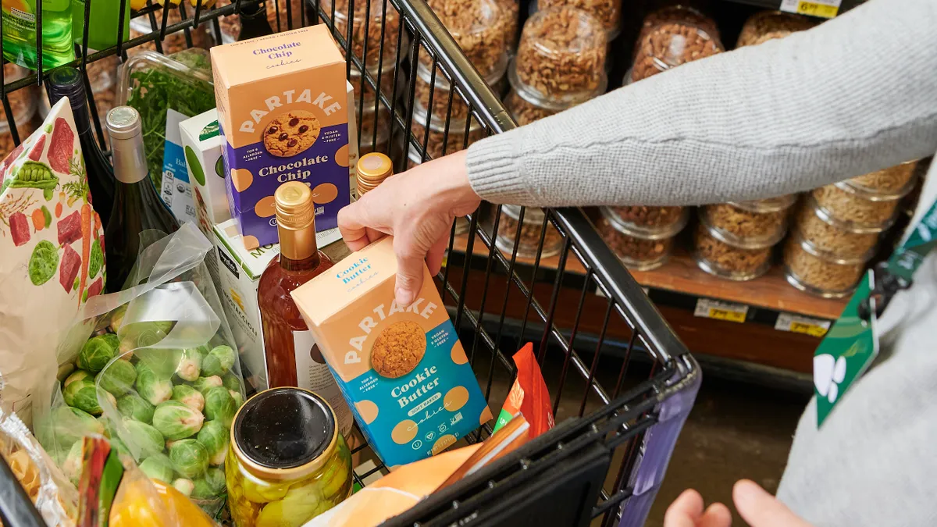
the gold jar lid located at [284, 433] camera depth: 101.3 cm.
the white carton located at [245, 293] camera depth: 113.8 cm.
the partake cookie butter cookie box located at [393, 357] camera depth: 104.4 cm.
the plastic bag of brussels sprouts located at [155, 373] camera depth: 107.9 cm.
the wine bottle located at [281, 304] camera depth: 108.0 cm.
